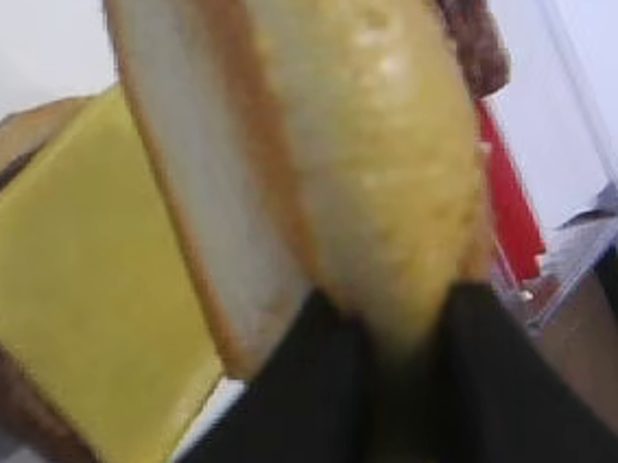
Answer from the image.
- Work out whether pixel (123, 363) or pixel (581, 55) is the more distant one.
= pixel (581, 55)
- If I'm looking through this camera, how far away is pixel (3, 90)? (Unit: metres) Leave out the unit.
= 0.333
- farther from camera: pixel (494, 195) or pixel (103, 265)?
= pixel (494, 195)
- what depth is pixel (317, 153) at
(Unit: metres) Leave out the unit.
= 0.108
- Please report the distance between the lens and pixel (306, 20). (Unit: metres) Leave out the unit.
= 0.109
